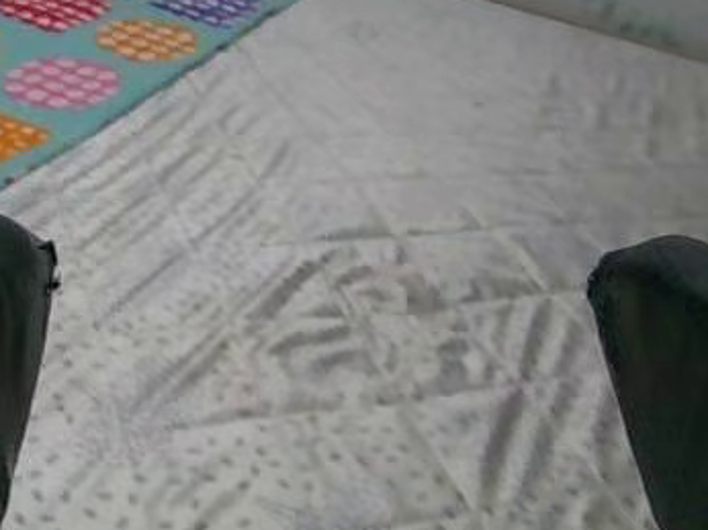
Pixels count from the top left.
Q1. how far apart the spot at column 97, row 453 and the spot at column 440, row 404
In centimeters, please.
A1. about 23.6cm

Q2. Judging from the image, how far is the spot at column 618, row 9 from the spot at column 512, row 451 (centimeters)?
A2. about 100.1cm

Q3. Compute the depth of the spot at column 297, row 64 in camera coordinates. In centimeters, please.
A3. about 102.6cm

